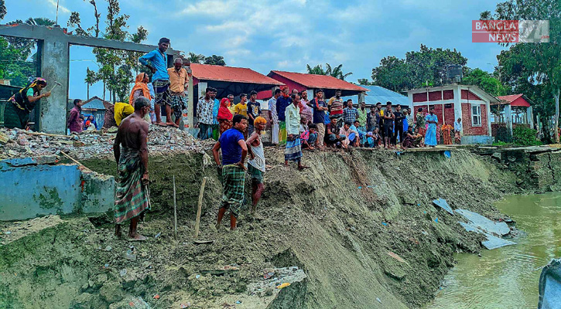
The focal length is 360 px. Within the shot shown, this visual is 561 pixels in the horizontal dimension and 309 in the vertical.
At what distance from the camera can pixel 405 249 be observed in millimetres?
7211

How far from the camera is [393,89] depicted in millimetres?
38000

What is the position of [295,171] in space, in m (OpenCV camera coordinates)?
(0.32, 0.34, 7.32)

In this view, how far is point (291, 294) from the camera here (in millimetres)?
3500

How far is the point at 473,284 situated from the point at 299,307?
15.6 feet

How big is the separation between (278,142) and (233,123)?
15.5 ft

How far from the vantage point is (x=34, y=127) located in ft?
24.6

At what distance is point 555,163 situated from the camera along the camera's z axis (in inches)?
715

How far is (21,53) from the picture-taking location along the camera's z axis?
25375mm

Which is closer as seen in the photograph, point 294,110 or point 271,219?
point 271,219

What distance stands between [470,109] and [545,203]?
1196cm

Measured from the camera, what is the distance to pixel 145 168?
423 cm

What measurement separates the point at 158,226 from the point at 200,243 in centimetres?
110

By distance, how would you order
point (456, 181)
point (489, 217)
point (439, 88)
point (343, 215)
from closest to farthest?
point (343, 215) < point (489, 217) < point (456, 181) < point (439, 88)

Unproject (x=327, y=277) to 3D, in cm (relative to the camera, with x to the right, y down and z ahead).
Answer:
(63, 165, 477)

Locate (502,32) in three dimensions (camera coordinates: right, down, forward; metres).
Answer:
(15.44, -8.53, 24.84)

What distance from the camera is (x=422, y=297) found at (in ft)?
19.8

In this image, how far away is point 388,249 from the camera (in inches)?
276

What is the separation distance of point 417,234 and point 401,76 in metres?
32.6

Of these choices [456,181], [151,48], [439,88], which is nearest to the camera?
[151,48]

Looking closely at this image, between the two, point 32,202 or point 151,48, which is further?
point 151,48

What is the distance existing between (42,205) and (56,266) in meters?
0.90

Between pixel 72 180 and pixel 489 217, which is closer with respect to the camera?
pixel 72 180
